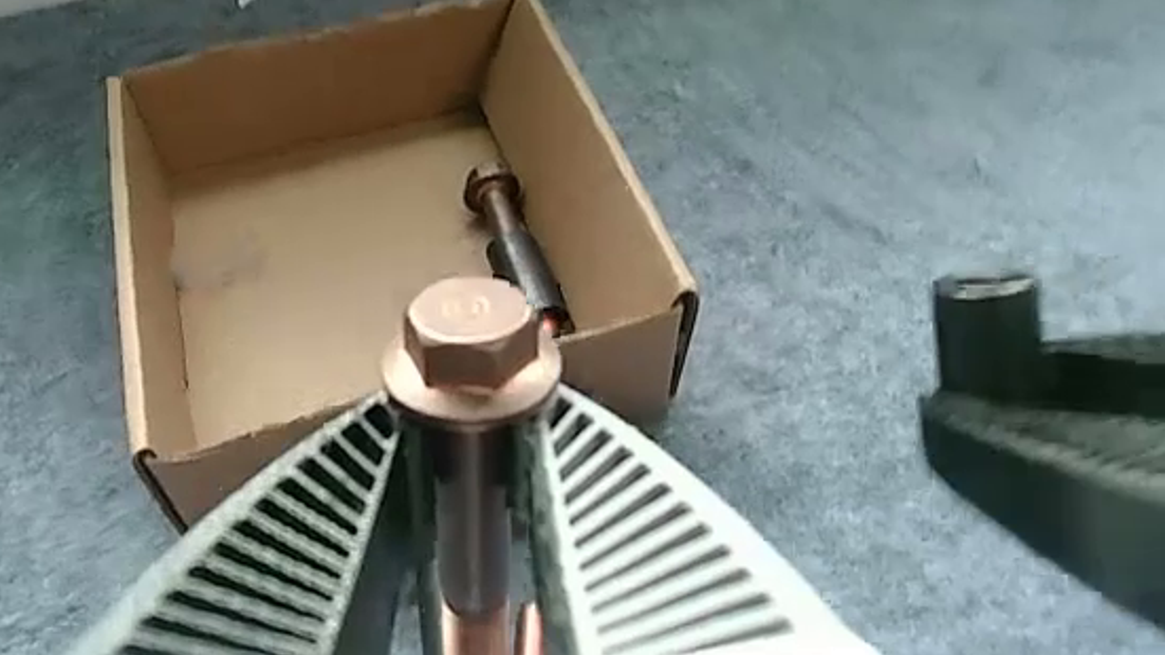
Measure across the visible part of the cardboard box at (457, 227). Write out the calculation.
True size ≈ 15.1 cm
Opposite edges: (120, 305), (642, 186)
Size in the image = √((642 − 120)² + (305 − 186)²) = 535 px
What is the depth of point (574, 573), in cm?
9.4
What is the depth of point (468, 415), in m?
0.11
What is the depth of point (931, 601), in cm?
25.4
